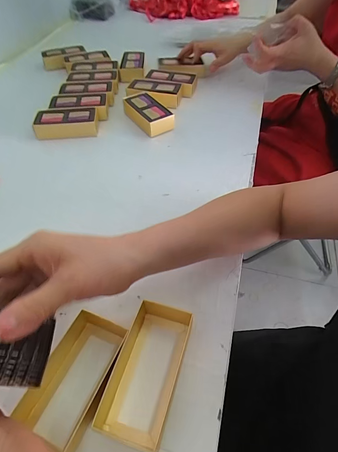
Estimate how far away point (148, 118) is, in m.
0.548
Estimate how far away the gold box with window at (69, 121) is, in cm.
53.9
